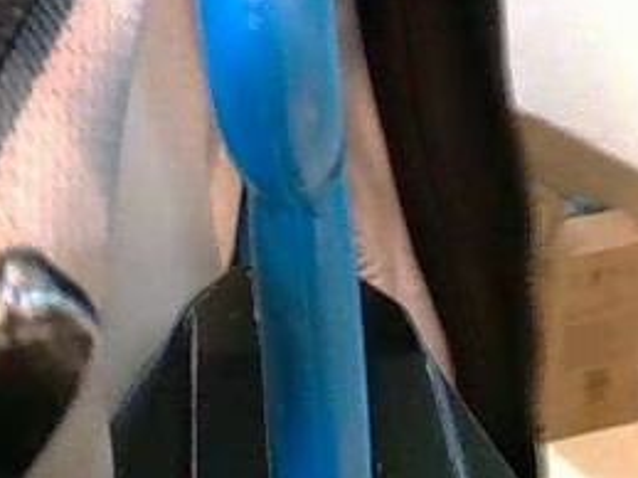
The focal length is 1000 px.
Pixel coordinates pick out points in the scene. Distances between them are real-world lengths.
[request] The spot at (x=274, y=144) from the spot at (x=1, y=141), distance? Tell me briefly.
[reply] Looks like 18 millimeters.
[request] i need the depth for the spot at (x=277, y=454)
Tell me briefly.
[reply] About 65 millimeters from the camera.
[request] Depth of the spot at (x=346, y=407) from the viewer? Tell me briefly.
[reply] 63 millimeters from the camera.
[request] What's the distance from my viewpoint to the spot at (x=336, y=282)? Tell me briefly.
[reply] Somewhere near 61 millimeters.
